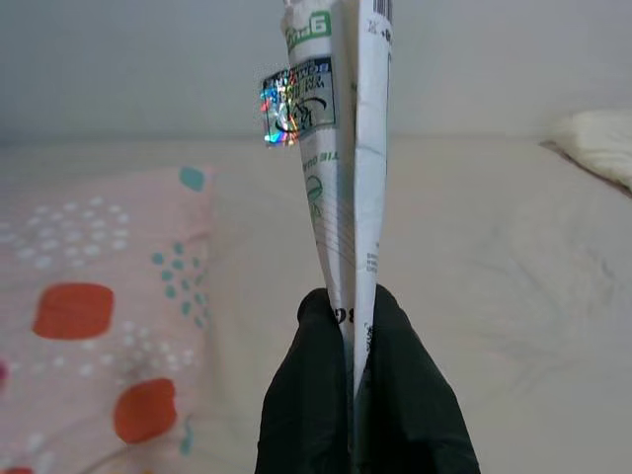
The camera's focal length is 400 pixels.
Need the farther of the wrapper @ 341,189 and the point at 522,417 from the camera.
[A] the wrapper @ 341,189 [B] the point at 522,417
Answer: B
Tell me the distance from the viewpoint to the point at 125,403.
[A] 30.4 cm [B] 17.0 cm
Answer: A
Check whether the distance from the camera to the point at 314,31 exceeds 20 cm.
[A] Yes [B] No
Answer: B
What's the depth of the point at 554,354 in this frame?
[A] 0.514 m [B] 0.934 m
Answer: A
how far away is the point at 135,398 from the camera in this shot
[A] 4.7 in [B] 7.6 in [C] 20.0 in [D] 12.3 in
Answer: D
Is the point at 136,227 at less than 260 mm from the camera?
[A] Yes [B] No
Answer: B
